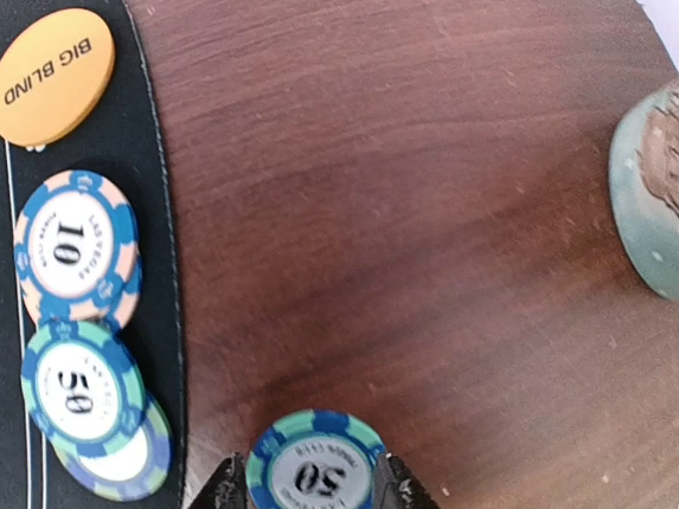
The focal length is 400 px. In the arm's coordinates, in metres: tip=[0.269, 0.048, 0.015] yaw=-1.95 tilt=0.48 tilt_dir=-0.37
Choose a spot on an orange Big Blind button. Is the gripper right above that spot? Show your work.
Orange Big Blind button: pixel (52, 75)
Going straight down, the gripper lands at: (313, 476)
Error right in the image ≈ -0.078 m
Error up in the image ≈ 0.113 m
Image right, in the arm's axes = (cos(yaw), sin(yaw)) = (cos(-1.95), sin(-1.95)) = (-0.370, -0.929)
Image up, in the arm's axes = (-sin(yaw), cos(yaw)) = (0.929, -0.370)
Move = error right * image right + error up * image up = -0.078 * (-0.370, -0.929) + 0.113 * (0.929, -0.370) = (0.134, 0.031) m
Target = tip + move = (0.269, 0.048) + (0.134, 0.031) = (0.403, 0.079) m
Distance to move = sqrt(0.134^2 + 0.031^2) = 0.138 m
Lined up (within 0.02 m)? 0.138 >= 0.02, so no
